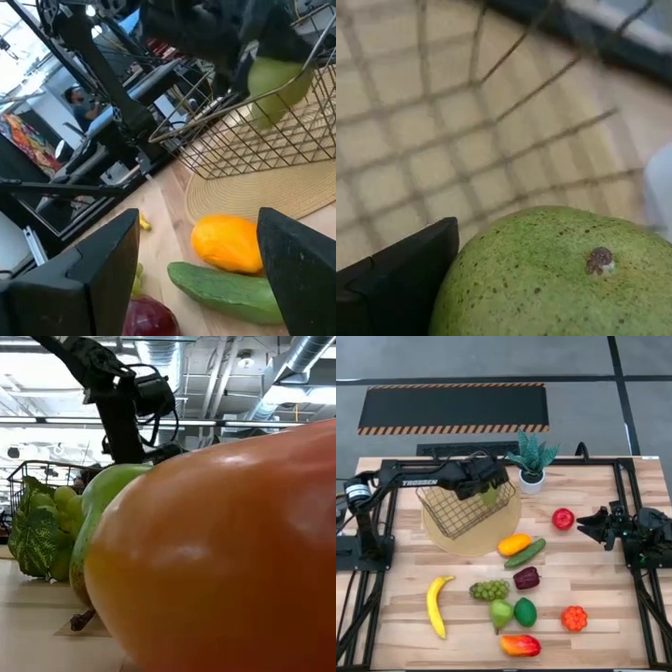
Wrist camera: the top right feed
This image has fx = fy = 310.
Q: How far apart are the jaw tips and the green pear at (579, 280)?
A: 0.042m.
